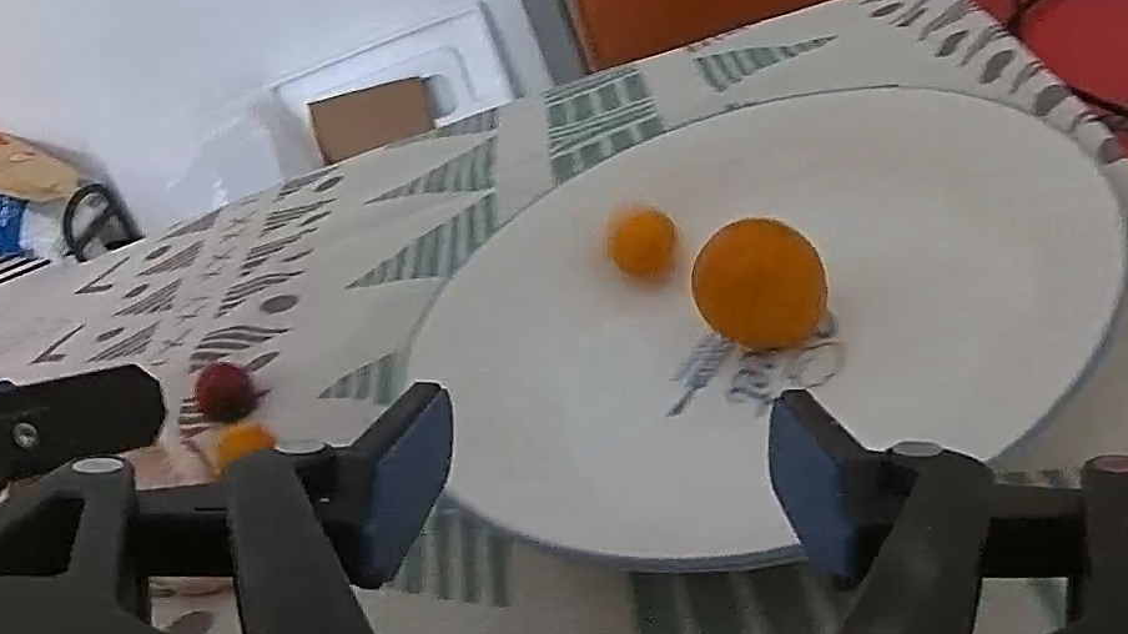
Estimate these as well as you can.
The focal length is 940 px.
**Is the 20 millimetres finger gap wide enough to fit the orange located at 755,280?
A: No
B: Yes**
A: No

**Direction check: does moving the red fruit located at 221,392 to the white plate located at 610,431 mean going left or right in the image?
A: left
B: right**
B: right

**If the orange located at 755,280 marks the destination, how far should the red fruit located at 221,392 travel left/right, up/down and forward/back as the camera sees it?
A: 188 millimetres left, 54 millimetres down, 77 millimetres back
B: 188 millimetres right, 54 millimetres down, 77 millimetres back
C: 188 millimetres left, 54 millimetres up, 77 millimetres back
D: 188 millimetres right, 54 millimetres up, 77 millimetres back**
D: 188 millimetres right, 54 millimetres up, 77 millimetres back

